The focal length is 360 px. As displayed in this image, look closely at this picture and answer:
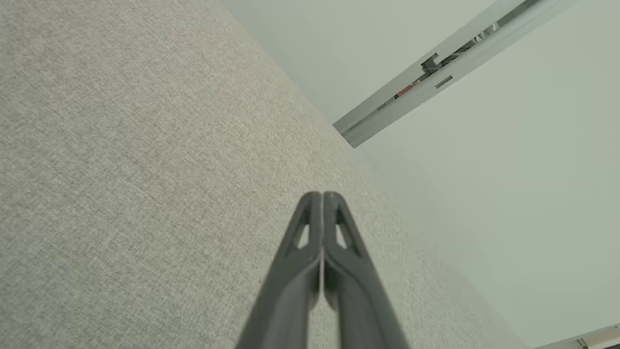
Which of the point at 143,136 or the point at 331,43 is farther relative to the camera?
the point at 331,43

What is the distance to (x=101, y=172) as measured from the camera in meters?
0.175

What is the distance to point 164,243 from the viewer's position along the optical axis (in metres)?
0.180

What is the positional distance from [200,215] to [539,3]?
2.262 feet

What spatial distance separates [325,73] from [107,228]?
0.625 meters

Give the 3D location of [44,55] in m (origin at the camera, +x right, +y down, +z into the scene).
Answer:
(-0.143, -0.064, 0.186)

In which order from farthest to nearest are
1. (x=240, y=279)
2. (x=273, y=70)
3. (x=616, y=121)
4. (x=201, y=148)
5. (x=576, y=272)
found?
(x=576, y=272)
(x=616, y=121)
(x=273, y=70)
(x=201, y=148)
(x=240, y=279)

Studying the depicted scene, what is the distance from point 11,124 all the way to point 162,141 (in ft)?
0.242

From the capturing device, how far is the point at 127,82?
0.716 feet

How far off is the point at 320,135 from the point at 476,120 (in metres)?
0.482

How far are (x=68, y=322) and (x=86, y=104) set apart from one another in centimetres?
11.3

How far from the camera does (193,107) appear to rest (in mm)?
251

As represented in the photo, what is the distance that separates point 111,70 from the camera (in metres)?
0.214

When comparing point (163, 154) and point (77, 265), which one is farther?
point (163, 154)

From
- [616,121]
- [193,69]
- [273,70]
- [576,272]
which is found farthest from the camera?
[576,272]

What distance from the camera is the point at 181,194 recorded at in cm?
20.4

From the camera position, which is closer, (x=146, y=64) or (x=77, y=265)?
(x=77, y=265)

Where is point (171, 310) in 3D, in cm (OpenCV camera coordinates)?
(-6.6, 6.5, 16.6)

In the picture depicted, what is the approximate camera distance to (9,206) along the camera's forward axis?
0.458ft

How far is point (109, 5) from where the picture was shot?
0.807 feet

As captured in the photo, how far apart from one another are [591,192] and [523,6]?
455mm

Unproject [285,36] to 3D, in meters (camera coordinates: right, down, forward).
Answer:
(-0.048, -0.271, 0.700)

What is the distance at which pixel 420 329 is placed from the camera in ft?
1.060
